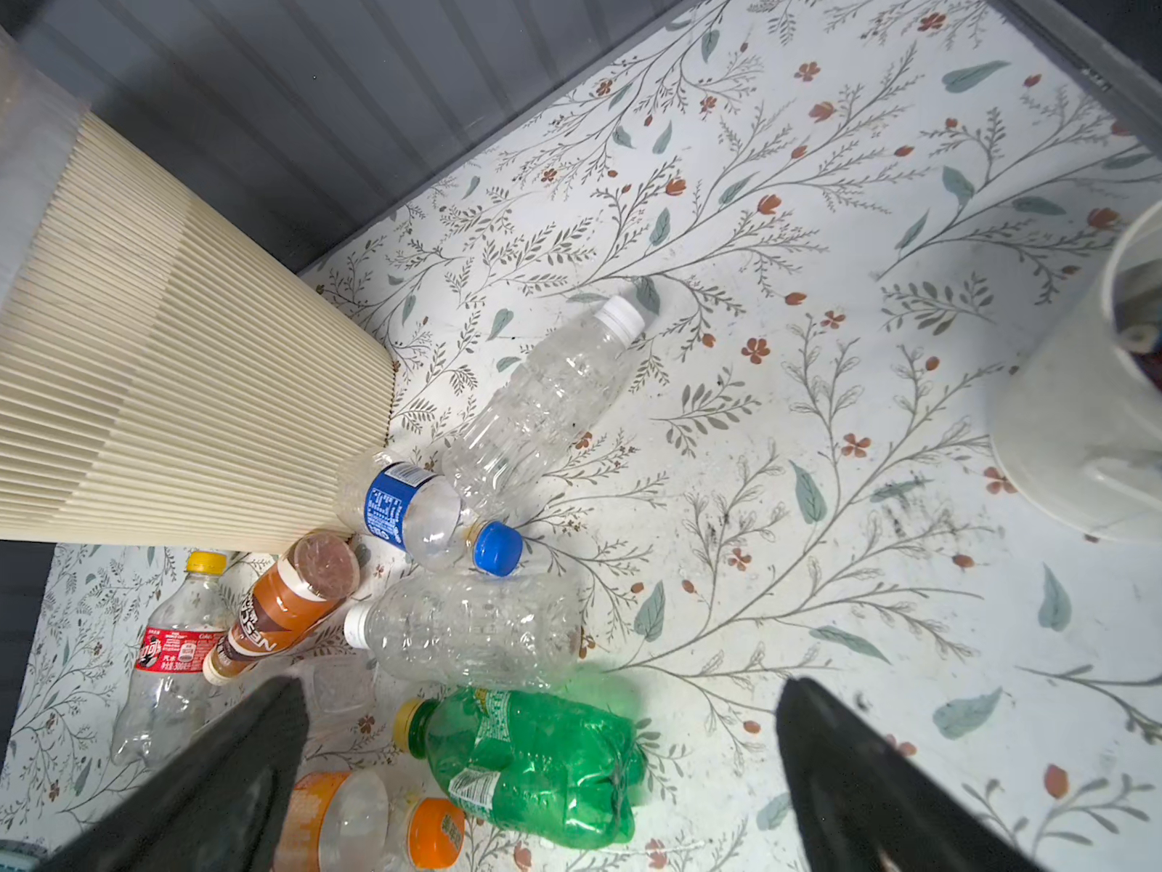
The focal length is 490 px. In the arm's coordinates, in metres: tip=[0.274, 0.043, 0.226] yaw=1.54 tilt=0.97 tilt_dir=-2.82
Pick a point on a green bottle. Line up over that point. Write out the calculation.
Green bottle: at (535, 761)
Going straight down, the gripper lands at: (713, 674)
Gap right in the picture ~ -0.091 m
Gap up in the picture ~ -0.038 m
Picture right, in the arm's axes = (cos(yaw), sin(yaw)) = (cos(1.54), sin(1.54)) = (0.031, 1.000)
Picture up, in the arm's axes = (-sin(yaw), cos(yaw)) = (-1.000, 0.031)
Move = gap right * picture right + gap up * picture up = -0.091 * (0.031, 1.000) + (-0.038) * (-1.000, 0.031) = (0.035, -0.092) m
New position = tip + move = (0.274, 0.043) + (0.035, -0.092) = (0.309, -0.049) m
Length of the move = sqrt(0.035**2 + (-0.092)**2) = 0.098 m
Already lined up (within 0.02 m)? 0.098 >= 0.02, so no
